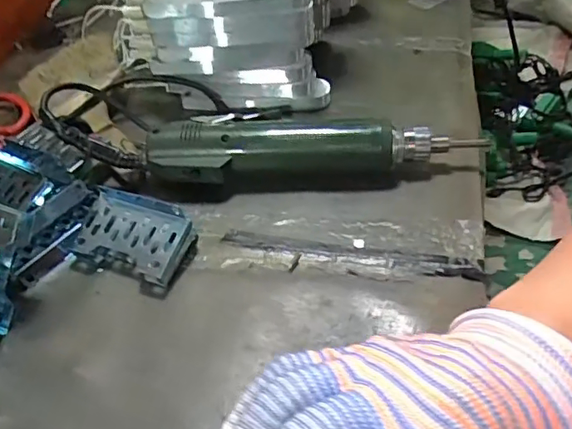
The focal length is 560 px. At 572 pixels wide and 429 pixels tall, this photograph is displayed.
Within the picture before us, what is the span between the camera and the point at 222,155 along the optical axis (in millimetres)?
411

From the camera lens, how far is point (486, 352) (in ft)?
0.646

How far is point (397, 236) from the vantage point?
0.375 m

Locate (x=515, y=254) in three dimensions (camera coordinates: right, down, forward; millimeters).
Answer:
(536, 94, 1308)

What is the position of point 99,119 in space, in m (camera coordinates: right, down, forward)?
(-0.160, -0.082, 0.480)

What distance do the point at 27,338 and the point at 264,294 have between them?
0.148 metres

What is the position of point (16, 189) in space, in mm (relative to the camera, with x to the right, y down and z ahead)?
(-204, -19, 424)

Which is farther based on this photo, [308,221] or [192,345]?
[308,221]

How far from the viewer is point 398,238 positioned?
374 mm

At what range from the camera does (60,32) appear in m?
0.643

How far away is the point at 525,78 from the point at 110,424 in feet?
5.425

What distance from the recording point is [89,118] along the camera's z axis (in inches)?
19.15

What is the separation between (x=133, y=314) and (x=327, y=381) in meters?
0.193

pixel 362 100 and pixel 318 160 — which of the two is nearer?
pixel 318 160

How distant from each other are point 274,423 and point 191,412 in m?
0.134

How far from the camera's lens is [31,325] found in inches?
13.87

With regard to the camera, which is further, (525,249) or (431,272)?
(525,249)

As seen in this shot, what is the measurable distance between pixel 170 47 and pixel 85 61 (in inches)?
4.21

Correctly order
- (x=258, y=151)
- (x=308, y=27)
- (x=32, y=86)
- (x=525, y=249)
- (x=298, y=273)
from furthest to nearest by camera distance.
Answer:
(x=525, y=249)
(x=32, y=86)
(x=308, y=27)
(x=258, y=151)
(x=298, y=273)

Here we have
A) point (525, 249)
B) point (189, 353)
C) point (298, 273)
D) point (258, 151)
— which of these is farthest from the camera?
point (525, 249)

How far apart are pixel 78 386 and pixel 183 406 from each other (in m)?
0.063

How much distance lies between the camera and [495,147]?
1.485m

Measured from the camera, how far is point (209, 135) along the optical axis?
0.417 meters
